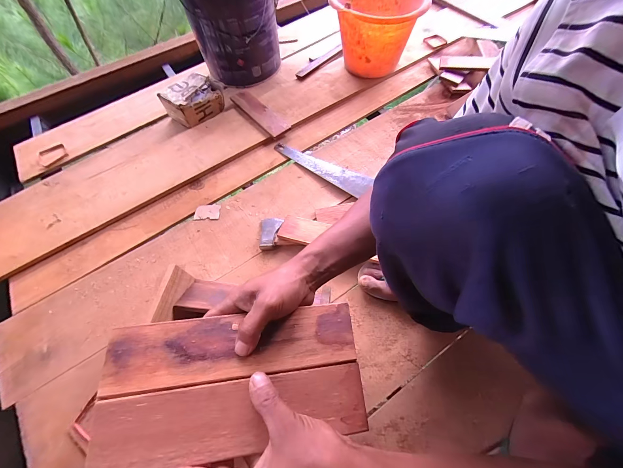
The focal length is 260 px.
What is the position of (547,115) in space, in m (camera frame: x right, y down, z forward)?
(0.164, -0.082, 0.182)

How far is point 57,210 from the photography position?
0.67 meters

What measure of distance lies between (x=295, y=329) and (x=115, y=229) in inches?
23.88

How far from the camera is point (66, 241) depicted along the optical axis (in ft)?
2.09

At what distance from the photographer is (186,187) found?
0.72m

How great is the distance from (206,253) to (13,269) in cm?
43.8

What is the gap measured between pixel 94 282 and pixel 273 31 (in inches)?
33.31

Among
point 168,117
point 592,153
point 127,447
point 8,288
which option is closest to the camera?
point 592,153

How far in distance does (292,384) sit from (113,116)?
0.99 meters

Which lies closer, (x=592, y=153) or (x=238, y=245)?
(x=592, y=153)

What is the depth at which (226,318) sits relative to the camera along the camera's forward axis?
0.30 metres

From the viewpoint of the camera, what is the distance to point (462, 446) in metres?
0.43

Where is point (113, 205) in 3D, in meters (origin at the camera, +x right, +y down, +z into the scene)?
(-0.511, -0.073, 0.678)

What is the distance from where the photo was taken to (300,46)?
104.4 cm

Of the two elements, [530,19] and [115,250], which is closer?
[530,19]

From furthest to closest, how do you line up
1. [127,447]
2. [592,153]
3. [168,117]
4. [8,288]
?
[168,117]
[8,288]
[127,447]
[592,153]

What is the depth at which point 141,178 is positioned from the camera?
71.5 centimetres

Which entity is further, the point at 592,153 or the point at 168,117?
the point at 168,117

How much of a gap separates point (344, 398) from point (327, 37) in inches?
46.92

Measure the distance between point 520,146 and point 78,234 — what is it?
85.3 cm

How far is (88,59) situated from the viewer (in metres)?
1.94

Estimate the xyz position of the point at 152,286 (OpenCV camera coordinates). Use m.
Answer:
(-0.360, 0.118, 0.593)

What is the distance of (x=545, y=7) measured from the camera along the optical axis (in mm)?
184
